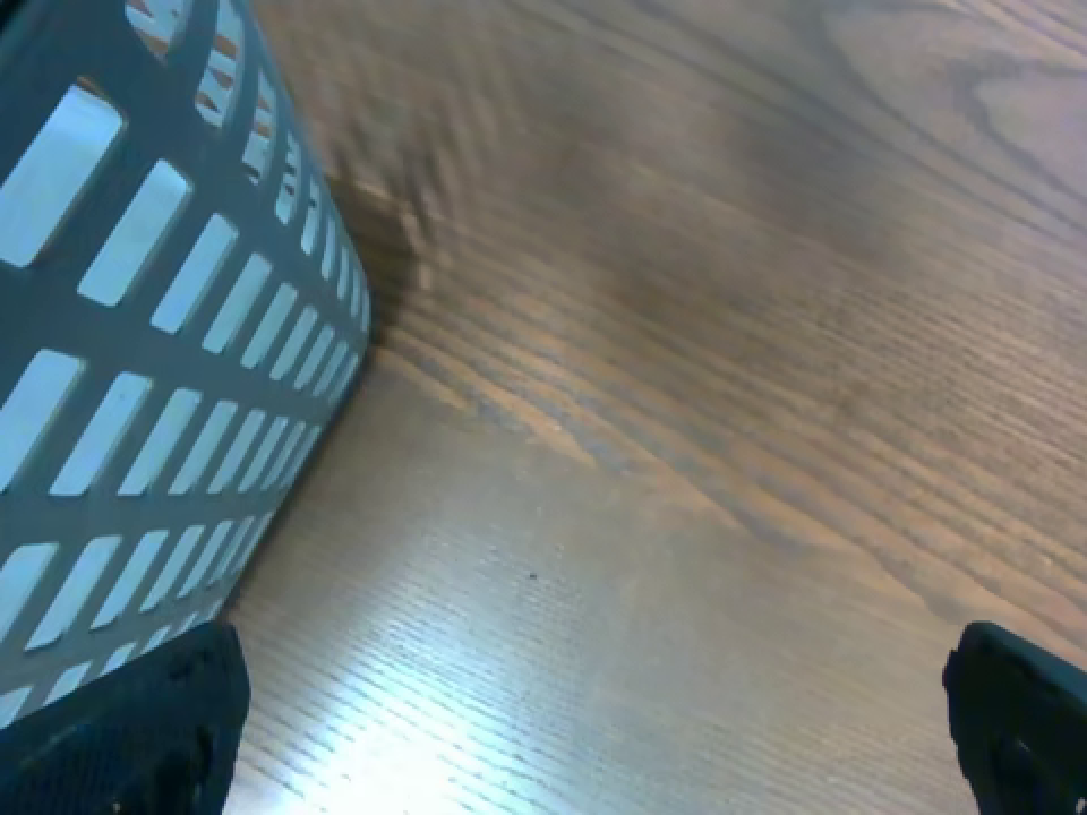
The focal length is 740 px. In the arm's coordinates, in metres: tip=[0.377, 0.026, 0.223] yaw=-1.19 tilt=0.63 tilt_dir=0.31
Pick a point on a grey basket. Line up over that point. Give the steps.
Grey basket: pixel (114, 290)
Where the gripper would land: (557, 576)
Error right in the picture: about -0.079 m
Error up in the picture: about 0.058 m
Picture right, in the arm's axes = (cos(yaw), sin(yaw)) = (cos(-1.19), sin(-1.19)) = (0.372, -0.928)
Picture up, in the arm's axes = (-sin(yaw), cos(yaw)) = (0.928, 0.372)
Move = error right * picture right + error up * picture up = -0.079 * (0.372, -0.928) + 0.058 * (0.928, 0.372) = (0.024, 0.095) m
Goal = tip + move = (0.377, 0.026) + (0.024, 0.095) = (0.401, 0.121) m
Length of the move = sqrt(0.024^2 + 0.095^2) = 0.098 m
Lined up before the move (within 0.02 m)? 0.098 >= 0.02, so no
